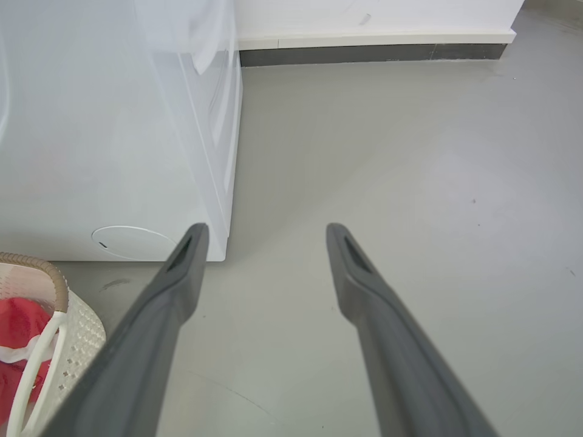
**Point to a dark skirting, then give the depth in centimeters. Format: JSON**
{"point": [362, 54], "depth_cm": 78.3}

